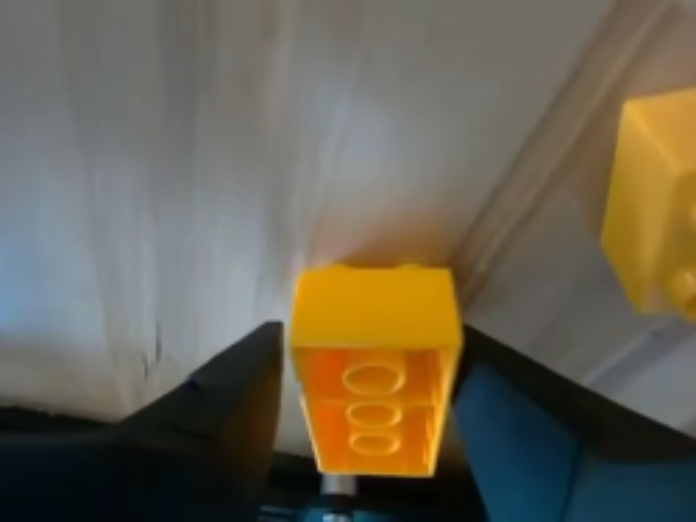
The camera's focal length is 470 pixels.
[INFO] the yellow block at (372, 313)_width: 0.031 meters
